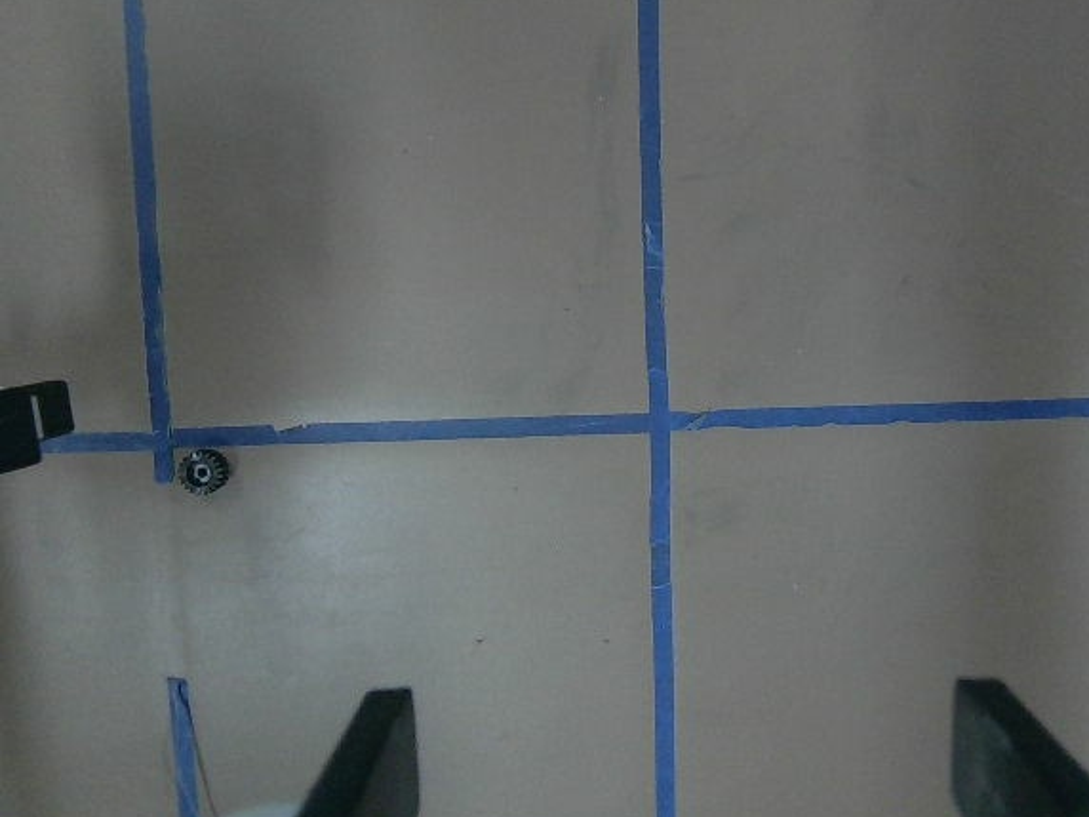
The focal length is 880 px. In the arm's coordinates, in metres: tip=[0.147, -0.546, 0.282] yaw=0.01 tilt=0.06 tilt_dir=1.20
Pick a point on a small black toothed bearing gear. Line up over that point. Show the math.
Small black toothed bearing gear: at (204, 469)
Where the gripper would land: (626, 481)
Gap right in the picture ≈ -0.205 m
Gap up in the picture ≈ 0.011 m
Picture right, in the arm's axes = (cos(yaw), sin(yaw)) = (cos(0.01), sin(0.01)) = (1.000, 0.010)
Picture up, in the arm's axes = (-sin(yaw), cos(yaw)) = (-0.010, 1.000)
Move = gap right * picture right + gap up * picture up = -0.205 * (1.000, 0.010) + 0.011 * (-0.010, 1.000) = (-0.205, 0.009) m
Goal = tip + move = (0.147, -0.546) + (-0.205, 0.009) = (-0.058, -0.537) m
Length of the move = sqrt((-0.205)^2 + 0.009^2) = 0.205 m
Lined up before moving (within 0.02 m)? 0.205 >= 0.02, so no
